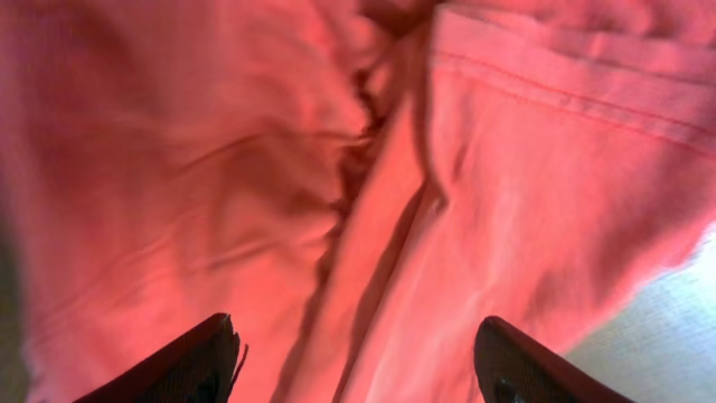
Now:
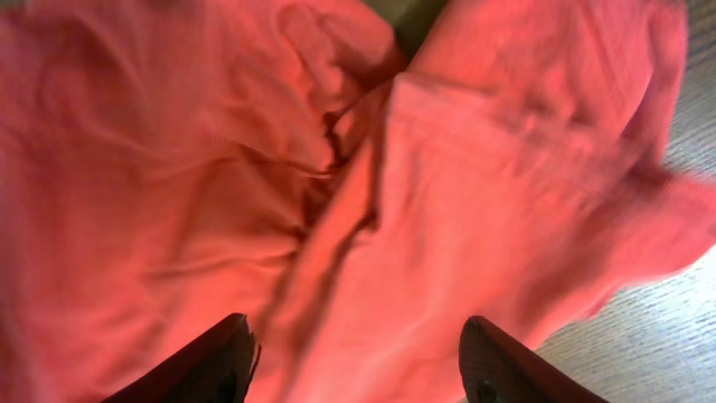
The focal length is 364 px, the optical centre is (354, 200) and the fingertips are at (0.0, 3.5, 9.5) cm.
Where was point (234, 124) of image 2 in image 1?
[256, 96]
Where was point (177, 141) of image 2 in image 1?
[197, 117]
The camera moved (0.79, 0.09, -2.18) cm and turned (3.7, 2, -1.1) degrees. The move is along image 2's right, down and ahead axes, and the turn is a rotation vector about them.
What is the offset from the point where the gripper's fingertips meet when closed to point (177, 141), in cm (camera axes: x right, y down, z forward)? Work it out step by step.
In image 1: (197, 117)
Lens distortion: small
With the camera's turn undone = (197, 117) rotated by (-3.7, -2, 1.1) degrees = (185, 137)
Shift in x = 185 − 177 = 8 px, too small to triangulate
Depth ≈ 20.5 cm
Right of the camera = (x − centre x) × depth ÷ focal length = (177 − 354) × 20.5 ÷ 364 = -10.0 cm
Down from the camera = (y − centre y) × depth ÷ focal length = (141 − 200) × 20.5 ÷ 364 = -3.3 cm
From the fingertips = (right, down, depth) − fingertips = (-10.0, -3.3, 20.5) − (0.0, 3.5, 9.5) = (-10.0, -6.8, 11.0) cm
Is that point where the fingertips would close? no
